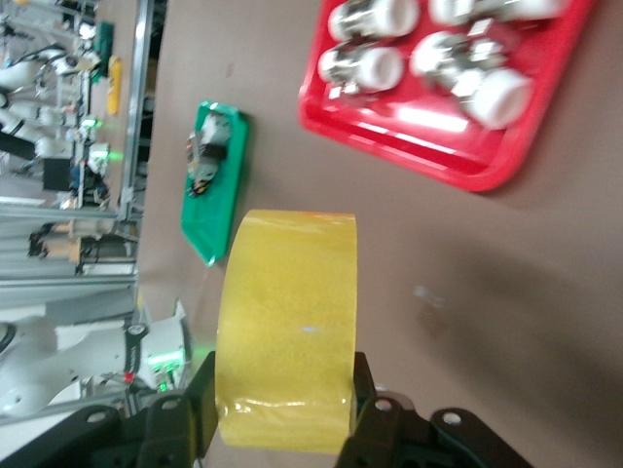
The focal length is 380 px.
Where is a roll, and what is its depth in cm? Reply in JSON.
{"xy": [288, 302], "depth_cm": 14.0}
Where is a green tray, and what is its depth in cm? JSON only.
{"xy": [208, 212], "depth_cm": 90.2}
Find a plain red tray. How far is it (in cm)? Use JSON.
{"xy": [410, 126], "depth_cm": 40.0}
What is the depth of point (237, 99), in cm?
78.8
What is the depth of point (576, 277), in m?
0.271
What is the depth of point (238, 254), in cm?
15.3
